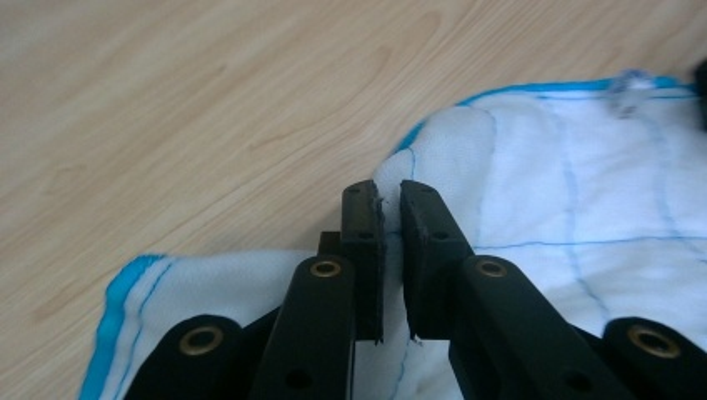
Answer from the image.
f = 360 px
does the camera sit more than 10 cm from pixel 474,119
(yes/no)
Answer:
yes
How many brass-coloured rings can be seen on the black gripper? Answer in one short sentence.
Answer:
There are four brass-coloured rings on the gripper.
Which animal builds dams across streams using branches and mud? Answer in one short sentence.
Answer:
Beavers build dams from branches and mud.
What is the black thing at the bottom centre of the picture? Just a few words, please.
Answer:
a robot gripper
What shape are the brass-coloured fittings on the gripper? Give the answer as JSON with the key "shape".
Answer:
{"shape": "round"}
Say the depth of the white cloth at pixel 584,192. A rough figure will do.
Answer:
about 16 cm
